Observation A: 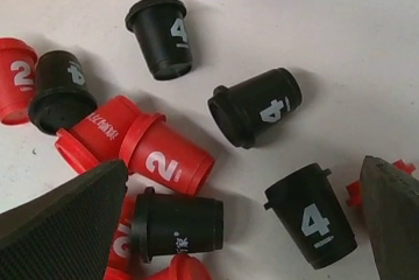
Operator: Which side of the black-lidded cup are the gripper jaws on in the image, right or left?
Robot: Left
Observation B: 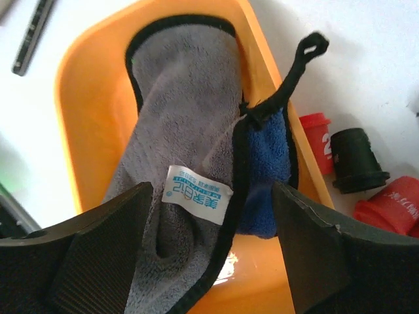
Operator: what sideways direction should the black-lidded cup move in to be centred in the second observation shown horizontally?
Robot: Left
